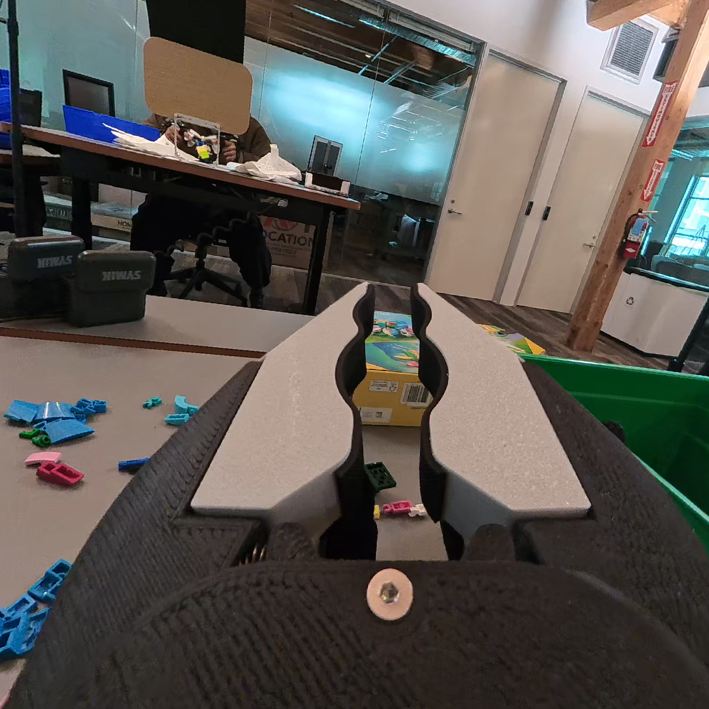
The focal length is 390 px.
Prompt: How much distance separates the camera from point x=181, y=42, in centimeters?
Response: The depth is 129 centimeters.

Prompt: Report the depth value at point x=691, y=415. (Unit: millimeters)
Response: 318 millimeters from the camera.

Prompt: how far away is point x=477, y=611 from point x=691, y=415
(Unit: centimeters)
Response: I'd say 39 centimeters.

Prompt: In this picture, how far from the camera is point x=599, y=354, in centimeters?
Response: Looks like 341 centimeters.

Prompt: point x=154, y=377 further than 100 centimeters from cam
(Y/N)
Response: N

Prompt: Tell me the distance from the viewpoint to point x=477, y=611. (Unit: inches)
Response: The camera is 2 inches from point x=477, y=611.

